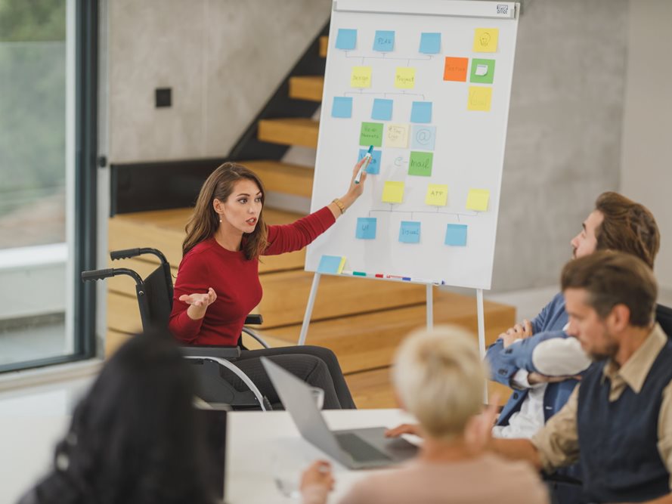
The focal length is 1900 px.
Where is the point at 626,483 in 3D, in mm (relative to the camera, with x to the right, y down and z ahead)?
(607, 485, 3970)

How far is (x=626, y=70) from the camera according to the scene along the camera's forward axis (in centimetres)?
1303

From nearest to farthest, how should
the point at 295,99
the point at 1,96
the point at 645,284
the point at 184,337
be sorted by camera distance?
the point at 645,284 → the point at 184,337 → the point at 1,96 → the point at 295,99

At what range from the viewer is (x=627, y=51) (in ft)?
42.5

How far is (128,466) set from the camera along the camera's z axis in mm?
2714

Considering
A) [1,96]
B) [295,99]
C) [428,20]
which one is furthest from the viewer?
[295,99]

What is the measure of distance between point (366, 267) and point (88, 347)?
10.0 feet

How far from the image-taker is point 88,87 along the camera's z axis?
9.63 m

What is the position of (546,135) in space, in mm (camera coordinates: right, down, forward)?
(1362, -755, 12306)

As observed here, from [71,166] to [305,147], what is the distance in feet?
6.21

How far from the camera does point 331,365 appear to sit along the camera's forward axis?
6312 millimetres

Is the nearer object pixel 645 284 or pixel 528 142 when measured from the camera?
pixel 645 284

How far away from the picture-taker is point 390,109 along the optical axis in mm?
7304

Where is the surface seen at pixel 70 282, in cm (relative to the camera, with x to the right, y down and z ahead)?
(-139, 16, 993)

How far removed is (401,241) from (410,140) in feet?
1.28

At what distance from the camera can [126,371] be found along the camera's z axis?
2.69 meters

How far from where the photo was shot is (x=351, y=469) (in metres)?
3.97

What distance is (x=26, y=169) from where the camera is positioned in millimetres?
9512

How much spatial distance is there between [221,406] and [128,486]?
3175 millimetres

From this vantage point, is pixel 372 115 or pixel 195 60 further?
pixel 195 60

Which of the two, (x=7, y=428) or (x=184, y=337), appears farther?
(x=184, y=337)

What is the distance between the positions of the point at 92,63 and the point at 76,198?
0.72m

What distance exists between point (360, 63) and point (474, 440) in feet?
14.3
